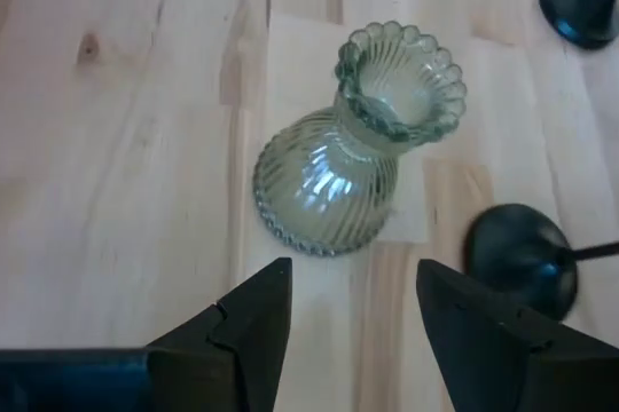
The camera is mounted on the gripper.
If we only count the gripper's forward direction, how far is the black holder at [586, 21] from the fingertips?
~0.189 meters
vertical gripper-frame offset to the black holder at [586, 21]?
Up 0.091 meters
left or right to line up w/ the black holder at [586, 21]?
Right
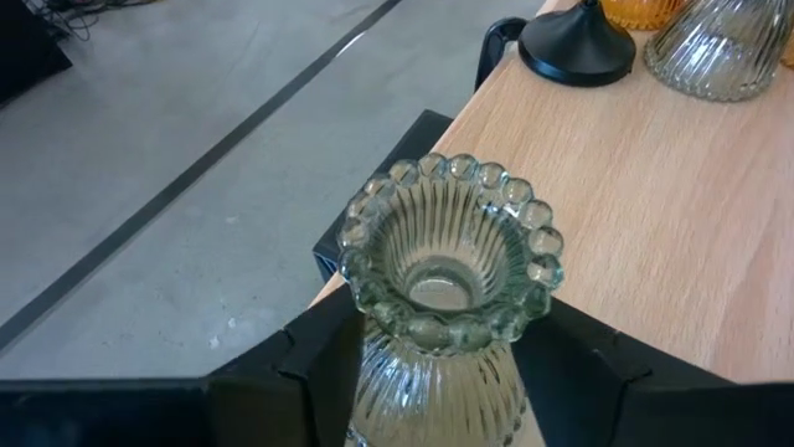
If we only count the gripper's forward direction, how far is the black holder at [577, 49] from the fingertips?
~0.139 meters
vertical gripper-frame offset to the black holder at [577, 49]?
Up 0.072 meters
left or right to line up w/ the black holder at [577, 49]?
Right
